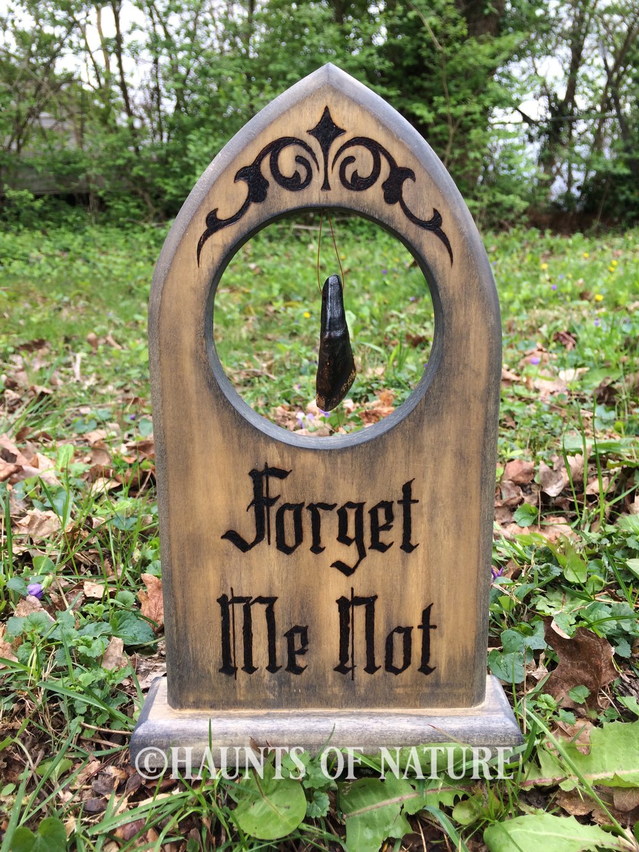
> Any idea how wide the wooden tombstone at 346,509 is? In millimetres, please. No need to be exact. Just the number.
176
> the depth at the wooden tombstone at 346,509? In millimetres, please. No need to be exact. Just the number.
507
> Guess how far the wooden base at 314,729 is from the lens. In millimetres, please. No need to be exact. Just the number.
515
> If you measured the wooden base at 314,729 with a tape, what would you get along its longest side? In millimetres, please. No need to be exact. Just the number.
202
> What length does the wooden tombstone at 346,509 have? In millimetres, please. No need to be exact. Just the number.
351
